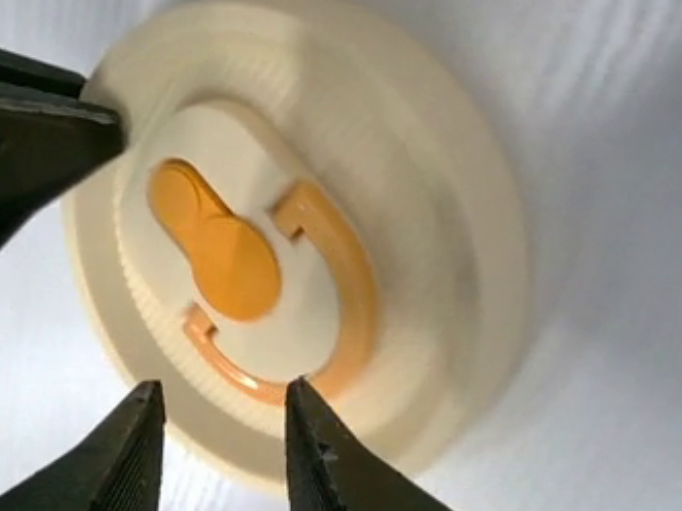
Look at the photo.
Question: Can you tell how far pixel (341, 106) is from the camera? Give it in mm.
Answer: 159 mm

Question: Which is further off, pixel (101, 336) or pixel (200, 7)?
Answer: pixel (101, 336)

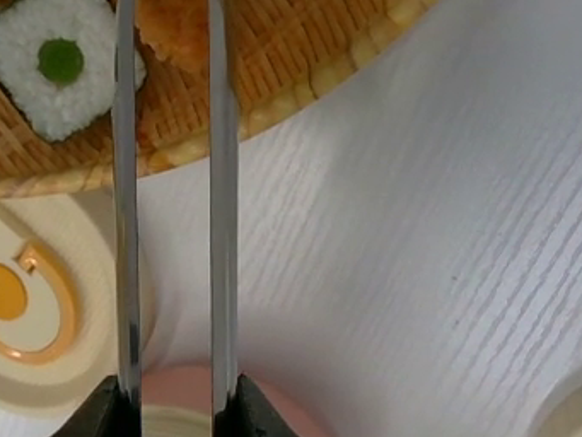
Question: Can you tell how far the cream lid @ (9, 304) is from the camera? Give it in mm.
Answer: 254 mm

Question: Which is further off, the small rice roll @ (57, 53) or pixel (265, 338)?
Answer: pixel (265, 338)

